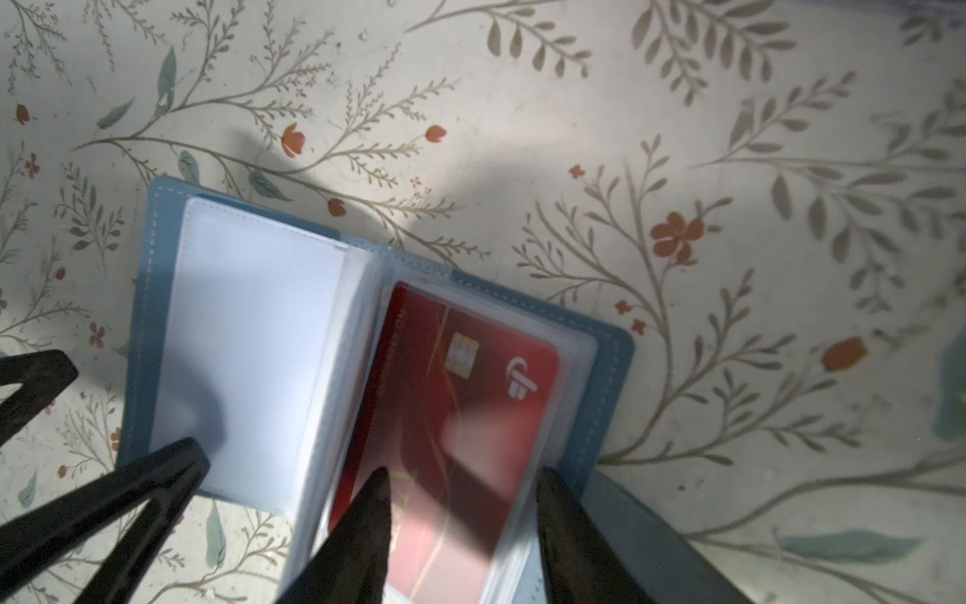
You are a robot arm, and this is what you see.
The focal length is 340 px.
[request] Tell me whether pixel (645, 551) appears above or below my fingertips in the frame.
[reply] Below
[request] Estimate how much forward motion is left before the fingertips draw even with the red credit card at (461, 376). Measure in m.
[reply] 0.016
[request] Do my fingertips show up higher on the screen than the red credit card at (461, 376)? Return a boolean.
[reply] False
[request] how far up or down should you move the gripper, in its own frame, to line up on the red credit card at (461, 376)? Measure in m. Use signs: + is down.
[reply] -0.024
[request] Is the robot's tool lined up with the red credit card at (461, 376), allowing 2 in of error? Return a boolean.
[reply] True
